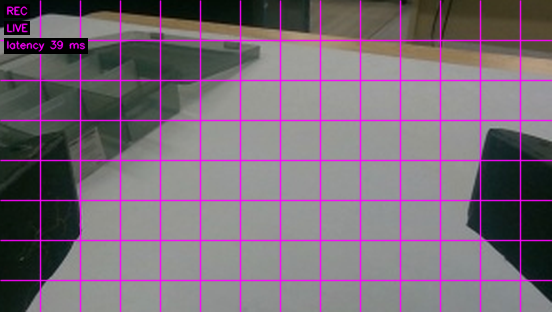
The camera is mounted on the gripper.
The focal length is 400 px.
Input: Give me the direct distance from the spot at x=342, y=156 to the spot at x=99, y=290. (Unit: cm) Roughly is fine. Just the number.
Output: 17
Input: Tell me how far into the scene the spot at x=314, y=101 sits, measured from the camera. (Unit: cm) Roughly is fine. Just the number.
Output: 35
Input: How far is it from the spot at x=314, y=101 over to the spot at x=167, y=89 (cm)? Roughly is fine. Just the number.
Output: 13
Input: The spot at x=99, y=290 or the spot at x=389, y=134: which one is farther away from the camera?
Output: spot at x=389, y=134
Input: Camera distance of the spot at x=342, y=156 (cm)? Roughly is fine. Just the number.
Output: 28
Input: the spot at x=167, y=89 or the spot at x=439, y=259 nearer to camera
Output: spot at x=439, y=259
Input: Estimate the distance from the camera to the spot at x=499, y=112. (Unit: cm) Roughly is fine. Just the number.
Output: 32
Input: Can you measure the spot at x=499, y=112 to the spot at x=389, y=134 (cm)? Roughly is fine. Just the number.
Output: 9
